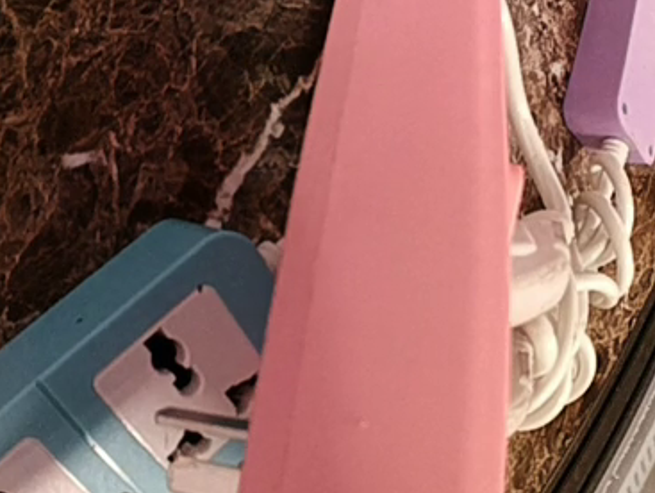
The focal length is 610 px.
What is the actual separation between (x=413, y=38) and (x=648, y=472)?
1.325ft

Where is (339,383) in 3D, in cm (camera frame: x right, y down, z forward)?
(0.1, 1.5, 6.9)

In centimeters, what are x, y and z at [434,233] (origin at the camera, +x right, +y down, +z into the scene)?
(1.4, -0.2, 7.7)

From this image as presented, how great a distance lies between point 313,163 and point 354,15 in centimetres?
3.1

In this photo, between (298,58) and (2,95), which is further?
(298,58)

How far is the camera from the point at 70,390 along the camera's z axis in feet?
0.370

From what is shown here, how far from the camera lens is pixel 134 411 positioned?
4.79 inches

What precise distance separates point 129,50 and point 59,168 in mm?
35

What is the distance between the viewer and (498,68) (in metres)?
0.092

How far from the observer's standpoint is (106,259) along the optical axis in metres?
0.146

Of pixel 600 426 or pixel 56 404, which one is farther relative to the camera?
pixel 600 426

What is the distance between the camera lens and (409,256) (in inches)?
2.97

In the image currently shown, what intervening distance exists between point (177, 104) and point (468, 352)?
0.112 meters

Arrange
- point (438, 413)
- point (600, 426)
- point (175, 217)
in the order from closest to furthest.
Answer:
point (438, 413) → point (175, 217) → point (600, 426)

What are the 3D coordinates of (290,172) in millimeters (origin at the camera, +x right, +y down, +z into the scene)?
(-11, -22, 177)

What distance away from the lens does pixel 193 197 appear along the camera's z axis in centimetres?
15.9

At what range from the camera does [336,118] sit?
0.086 metres

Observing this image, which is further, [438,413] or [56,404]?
[56,404]

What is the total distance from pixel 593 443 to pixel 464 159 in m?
0.296

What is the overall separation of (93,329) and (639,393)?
34.8cm

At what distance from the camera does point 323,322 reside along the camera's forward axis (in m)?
0.072

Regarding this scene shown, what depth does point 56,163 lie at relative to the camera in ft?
0.444

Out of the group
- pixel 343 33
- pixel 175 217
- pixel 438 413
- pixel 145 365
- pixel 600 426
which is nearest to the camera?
pixel 438 413
